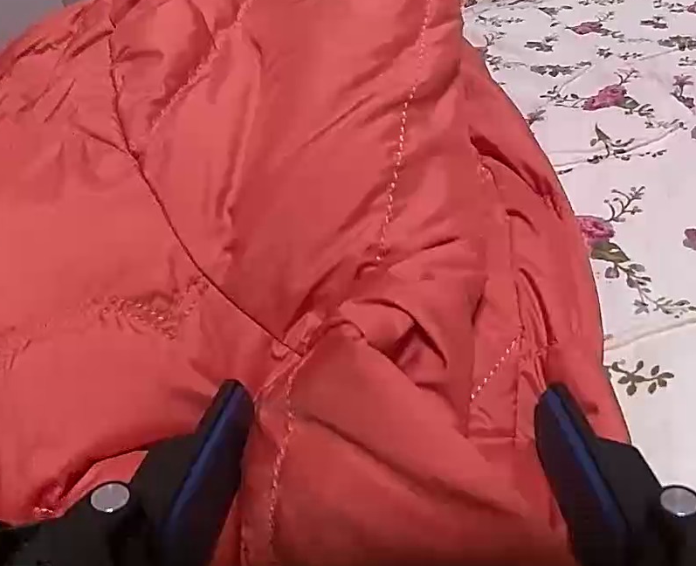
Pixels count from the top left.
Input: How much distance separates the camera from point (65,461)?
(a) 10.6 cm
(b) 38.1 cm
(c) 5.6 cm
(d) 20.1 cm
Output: a
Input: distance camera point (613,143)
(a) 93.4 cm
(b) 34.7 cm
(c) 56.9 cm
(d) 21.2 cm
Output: d
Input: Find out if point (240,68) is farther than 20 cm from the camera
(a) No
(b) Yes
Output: a
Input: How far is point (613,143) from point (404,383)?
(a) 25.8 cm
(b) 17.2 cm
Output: b
